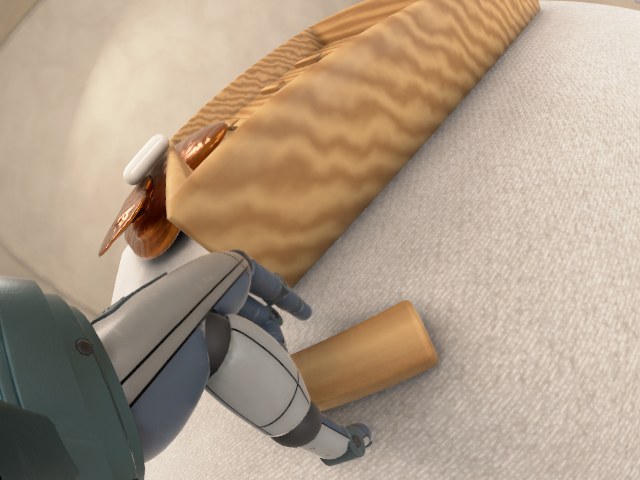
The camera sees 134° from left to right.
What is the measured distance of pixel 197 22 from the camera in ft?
4.905

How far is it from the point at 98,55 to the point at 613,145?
99.49 inches

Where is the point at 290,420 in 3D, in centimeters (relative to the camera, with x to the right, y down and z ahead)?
(-1.0, 6.1, 7.8)

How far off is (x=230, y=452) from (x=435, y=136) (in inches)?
14.03

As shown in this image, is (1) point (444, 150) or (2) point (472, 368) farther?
(1) point (444, 150)

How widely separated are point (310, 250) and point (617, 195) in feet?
0.850

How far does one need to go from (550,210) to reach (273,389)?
20.2cm

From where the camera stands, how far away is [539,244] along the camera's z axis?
0.138 metres

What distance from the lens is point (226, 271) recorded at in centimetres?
10.0

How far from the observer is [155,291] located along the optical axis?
69 mm

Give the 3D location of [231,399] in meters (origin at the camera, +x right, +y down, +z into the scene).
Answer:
(-0.027, 0.049, 0.071)

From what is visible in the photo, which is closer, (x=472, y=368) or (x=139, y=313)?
(x=139, y=313)

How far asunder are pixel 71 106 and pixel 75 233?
1016 mm

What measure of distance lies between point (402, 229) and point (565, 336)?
0.146 meters

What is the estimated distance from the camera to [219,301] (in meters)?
0.086

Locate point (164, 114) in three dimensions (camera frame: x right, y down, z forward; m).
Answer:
(-1.189, -0.960, 1.698)

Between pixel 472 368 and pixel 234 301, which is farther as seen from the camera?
pixel 472 368

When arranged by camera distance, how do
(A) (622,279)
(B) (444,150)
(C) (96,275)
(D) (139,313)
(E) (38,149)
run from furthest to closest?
(C) (96,275) > (E) (38,149) > (B) (444,150) > (A) (622,279) > (D) (139,313)

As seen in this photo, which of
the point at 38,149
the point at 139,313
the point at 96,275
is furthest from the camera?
the point at 96,275

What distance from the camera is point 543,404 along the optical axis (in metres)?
0.088

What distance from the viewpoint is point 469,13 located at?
221 mm

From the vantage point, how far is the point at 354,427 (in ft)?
0.352

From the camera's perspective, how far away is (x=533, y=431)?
3.26 inches
